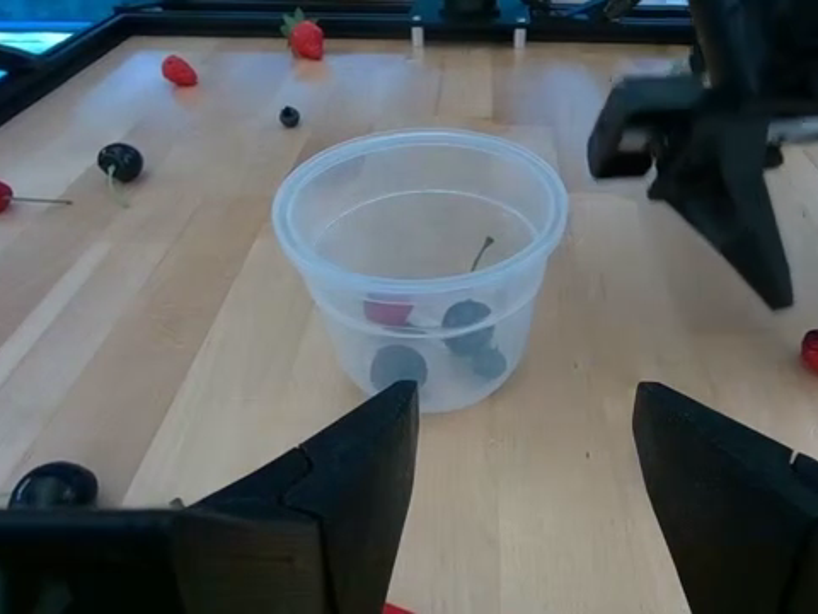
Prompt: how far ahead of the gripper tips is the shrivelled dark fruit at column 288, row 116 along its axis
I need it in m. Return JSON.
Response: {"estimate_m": 0.361}

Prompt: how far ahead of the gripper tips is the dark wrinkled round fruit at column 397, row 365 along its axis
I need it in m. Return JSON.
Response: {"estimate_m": 0.086}

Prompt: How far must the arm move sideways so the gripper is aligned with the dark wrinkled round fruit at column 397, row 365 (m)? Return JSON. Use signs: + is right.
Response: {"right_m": -0.040}

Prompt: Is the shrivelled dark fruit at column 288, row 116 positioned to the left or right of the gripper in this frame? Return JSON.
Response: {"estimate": "left"}

